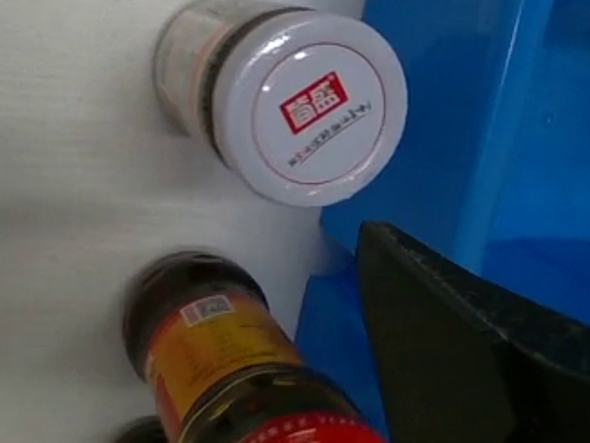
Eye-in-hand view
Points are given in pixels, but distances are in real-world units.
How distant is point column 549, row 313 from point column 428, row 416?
roughly 0.024 m
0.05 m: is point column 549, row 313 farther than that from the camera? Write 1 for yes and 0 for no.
1
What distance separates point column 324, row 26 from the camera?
roughly 0.209 m
